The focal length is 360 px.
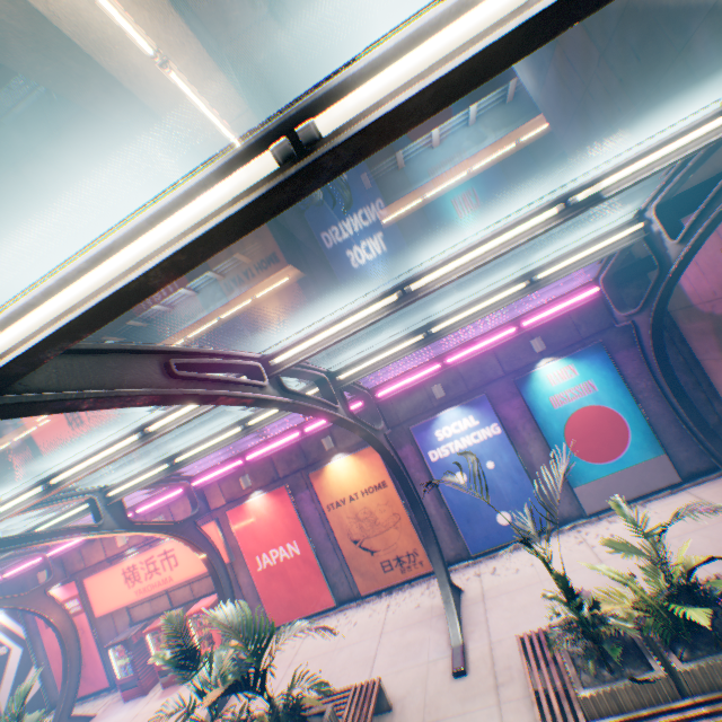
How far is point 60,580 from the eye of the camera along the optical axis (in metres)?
14.0

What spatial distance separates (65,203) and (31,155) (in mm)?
1388

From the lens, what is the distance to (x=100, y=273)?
72.1 inches

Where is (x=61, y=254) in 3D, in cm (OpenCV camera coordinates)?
(-1059, -377, 1277)

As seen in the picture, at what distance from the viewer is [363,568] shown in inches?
472

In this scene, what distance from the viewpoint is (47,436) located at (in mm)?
42906

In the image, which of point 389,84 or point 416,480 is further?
point 416,480

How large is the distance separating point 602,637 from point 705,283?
26.3 feet

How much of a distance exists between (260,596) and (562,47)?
61.9 feet

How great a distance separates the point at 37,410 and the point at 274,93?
9.44 metres

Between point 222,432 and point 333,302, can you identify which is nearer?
point 222,432

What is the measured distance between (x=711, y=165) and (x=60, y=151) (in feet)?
51.9

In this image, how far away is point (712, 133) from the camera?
433 cm

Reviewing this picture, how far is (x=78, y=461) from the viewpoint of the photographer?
648cm

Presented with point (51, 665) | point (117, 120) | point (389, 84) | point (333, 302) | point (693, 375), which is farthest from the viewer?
point (333, 302)

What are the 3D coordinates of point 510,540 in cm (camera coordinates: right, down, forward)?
(453, 545, 1094)

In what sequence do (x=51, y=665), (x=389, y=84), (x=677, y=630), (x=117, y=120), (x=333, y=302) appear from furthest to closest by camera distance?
1. (x=333, y=302)
2. (x=51, y=665)
3. (x=117, y=120)
4. (x=677, y=630)
5. (x=389, y=84)

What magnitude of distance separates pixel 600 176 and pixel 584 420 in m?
8.03

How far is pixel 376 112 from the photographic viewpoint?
4.91ft

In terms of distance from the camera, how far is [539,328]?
11.0 meters

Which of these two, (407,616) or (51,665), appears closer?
(407,616)

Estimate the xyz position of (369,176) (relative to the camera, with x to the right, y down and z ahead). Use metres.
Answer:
(0.40, -8.63, 16.89)

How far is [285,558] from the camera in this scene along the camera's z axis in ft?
41.5
